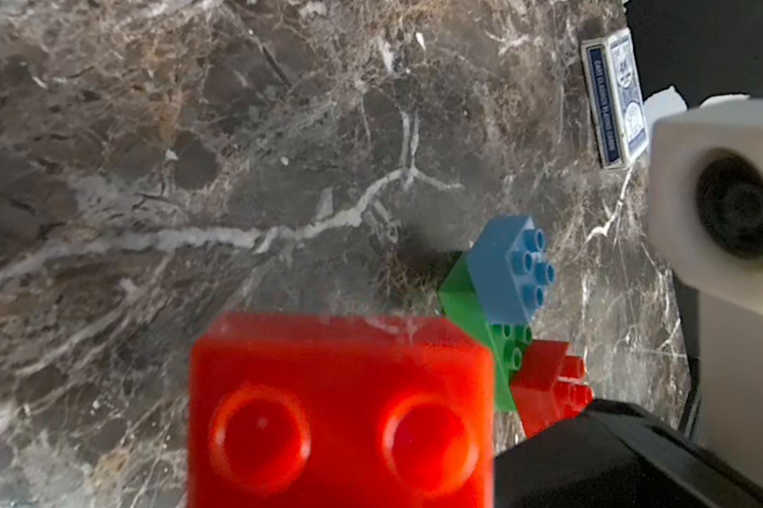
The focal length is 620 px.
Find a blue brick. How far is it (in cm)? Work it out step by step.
Pixel: (508, 259)
Endpoints: (496, 217), (527, 324)
Apparent size = √((527 − 496)² + (324 − 217)²) = 111 px
Real size ≈ 4.5 cm
Depth = focal length × real size / apparent size = 620 × 4.5 / 111 = 25.1 cm
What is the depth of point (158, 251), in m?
0.17
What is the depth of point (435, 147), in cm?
28.9
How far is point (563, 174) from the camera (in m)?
0.41
